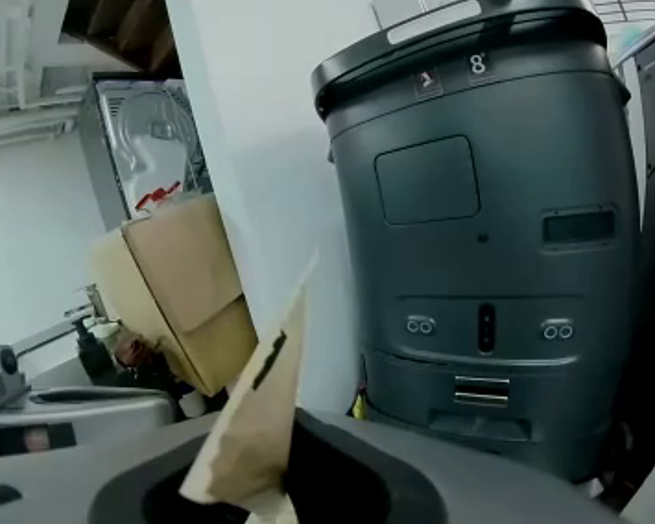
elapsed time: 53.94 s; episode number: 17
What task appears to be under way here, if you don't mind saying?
A gripper seems to be handling a piece of tan, paper-like material.
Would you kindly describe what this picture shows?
A tilted view of an indoor space shows a tan, pointed piece of paper-like material near a dark gripper, with a large dark grey machine marked with an 8 and a cardboard box behind it.
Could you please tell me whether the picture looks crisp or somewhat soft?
Somewhat soft and blurry
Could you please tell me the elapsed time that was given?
53.94 s
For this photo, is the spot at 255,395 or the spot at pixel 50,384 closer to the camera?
the spot at 255,395
